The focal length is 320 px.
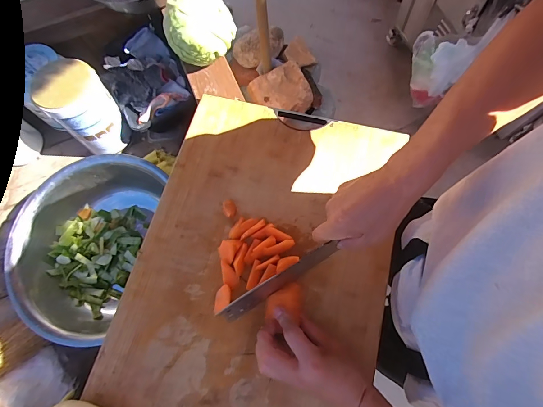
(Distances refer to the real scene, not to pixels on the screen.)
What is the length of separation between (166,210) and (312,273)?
0.789 ft

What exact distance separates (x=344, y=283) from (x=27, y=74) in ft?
2.49

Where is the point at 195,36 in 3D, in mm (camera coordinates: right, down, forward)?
(-124, -274, 525)

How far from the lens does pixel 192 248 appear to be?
0.47m

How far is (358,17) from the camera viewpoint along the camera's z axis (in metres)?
1.66

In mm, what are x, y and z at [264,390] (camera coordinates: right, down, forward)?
(-9, 240, 410)

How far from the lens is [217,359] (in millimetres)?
421

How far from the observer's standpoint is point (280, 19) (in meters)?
1.68

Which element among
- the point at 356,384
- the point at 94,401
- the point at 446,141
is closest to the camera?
the point at 446,141

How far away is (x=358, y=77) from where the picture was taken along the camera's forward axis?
1.47m

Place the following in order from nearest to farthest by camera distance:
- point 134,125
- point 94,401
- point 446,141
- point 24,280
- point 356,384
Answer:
1. point 446,141
2. point 356,384
3. point 94,401
4. point 24,280
5. point 134,125

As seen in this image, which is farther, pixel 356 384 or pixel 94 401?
pixel 94 401

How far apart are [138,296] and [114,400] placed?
5.08 inches

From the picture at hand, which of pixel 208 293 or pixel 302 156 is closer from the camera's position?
pixel 208 293

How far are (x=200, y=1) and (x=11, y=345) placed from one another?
697 millimetres

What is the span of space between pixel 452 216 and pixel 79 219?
69.1 centimetres

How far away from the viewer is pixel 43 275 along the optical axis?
0.62 metres

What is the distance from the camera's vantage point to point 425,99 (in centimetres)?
122.2

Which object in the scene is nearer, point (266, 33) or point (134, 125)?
point (134, 125)

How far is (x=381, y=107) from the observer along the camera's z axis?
1.40m

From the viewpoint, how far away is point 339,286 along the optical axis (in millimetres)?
446

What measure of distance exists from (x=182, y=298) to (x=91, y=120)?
438mm

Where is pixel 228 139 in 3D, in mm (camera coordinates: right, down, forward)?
(-71, -107, 531)
